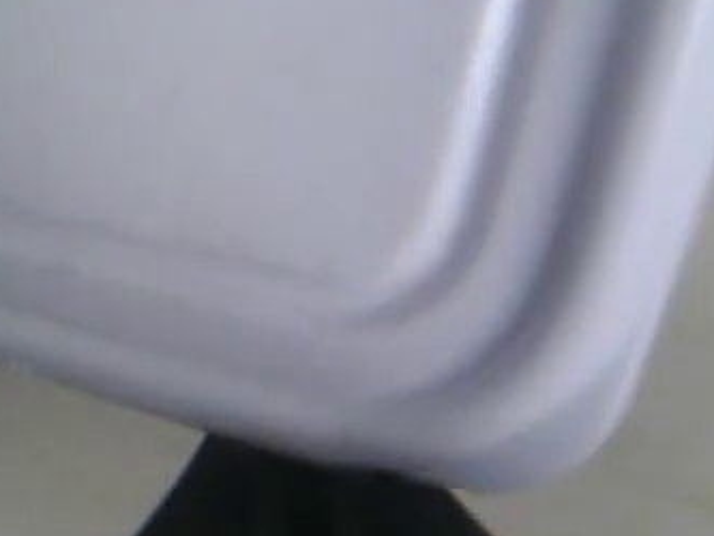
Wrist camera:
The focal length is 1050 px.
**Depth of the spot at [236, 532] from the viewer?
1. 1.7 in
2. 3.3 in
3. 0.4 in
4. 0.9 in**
2. 3.3 in

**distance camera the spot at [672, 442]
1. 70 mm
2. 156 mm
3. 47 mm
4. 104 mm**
2. 156 mm

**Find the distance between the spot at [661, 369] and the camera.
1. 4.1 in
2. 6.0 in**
2. 6.0 in

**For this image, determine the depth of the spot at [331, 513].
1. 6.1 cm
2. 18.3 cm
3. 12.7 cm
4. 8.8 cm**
4. 8.8 cm

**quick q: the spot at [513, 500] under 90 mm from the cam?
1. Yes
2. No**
2. No

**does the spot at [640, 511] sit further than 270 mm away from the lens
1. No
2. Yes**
1. No

